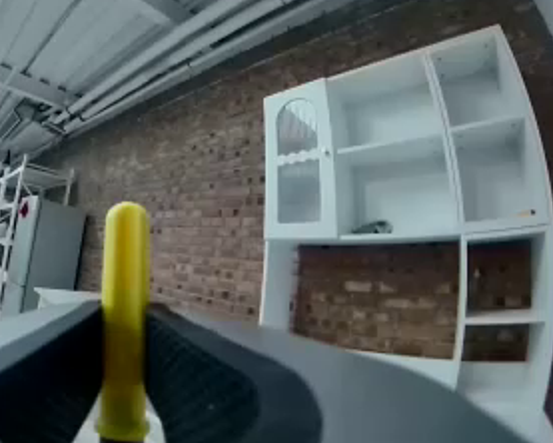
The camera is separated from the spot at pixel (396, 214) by 135 cm.
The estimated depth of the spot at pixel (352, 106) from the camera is 147 cm.
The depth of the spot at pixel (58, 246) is 226 cm.
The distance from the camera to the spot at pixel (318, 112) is 127 cm.
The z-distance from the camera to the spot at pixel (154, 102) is 234 cm.
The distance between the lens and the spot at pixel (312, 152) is 127 cm.
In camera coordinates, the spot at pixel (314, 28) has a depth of 169 cm.
